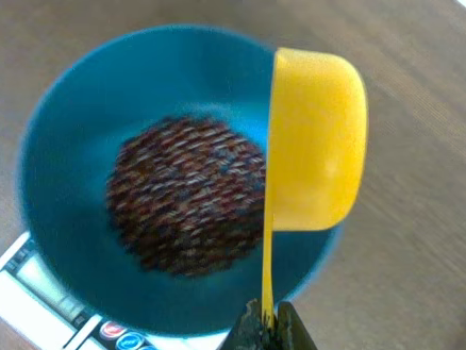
The fingertips will meet the bowl @ (173, 69) after a gripper-frame move of 6 cm to the left, 5 cm up and 16 cm forward.
